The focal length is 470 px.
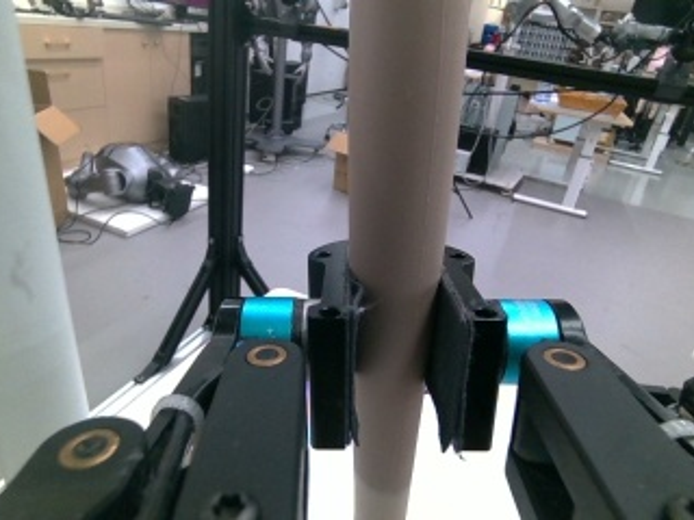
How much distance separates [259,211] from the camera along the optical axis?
2.603 metres

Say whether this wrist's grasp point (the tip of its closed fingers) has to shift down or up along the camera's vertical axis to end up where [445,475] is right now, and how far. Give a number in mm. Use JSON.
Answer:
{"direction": "down", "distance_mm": 212}

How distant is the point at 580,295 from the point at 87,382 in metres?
2.081

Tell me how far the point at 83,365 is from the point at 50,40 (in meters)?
1.834

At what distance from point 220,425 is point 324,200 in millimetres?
2859

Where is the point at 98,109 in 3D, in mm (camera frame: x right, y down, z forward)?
(-1426, -865, 2668)

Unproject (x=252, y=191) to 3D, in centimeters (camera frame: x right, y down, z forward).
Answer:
(-57.2, -41.3, 284.6)

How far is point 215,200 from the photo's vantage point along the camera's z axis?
1406 mm

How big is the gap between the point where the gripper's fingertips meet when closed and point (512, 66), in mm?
1024

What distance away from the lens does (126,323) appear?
161.0cm

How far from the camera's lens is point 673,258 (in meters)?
2.807

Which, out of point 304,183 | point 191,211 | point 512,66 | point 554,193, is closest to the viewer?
point 512,66

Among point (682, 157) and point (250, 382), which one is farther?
point (682, 157)

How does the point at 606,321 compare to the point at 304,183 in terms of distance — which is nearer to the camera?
the point at 606,321

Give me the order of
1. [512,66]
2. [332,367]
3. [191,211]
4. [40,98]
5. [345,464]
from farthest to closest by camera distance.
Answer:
[191,211] > [40,98] > [512,66] > [345,464] > [332,367]

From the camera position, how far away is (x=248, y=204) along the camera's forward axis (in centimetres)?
266.1

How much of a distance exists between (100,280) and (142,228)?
0.444 meters

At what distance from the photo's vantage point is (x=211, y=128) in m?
1.328

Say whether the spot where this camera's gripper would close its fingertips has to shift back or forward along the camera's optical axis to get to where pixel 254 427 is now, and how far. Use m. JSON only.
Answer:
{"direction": "back", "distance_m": 0.058}

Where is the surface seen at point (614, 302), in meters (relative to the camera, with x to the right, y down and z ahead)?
(1.272, 0.201, 2.242)

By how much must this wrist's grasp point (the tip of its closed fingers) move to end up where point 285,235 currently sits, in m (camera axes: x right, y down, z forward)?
(-0.323, -0.134, 2.282)

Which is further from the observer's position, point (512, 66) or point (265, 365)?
point (512, 66)

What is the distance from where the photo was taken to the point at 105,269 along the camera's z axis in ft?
6.166

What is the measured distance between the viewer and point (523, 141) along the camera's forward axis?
4.792 meters

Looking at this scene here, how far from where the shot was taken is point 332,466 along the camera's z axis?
1.538 ft

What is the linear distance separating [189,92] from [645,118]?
461.9 centimetres

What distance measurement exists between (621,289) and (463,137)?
167.9 centimetres
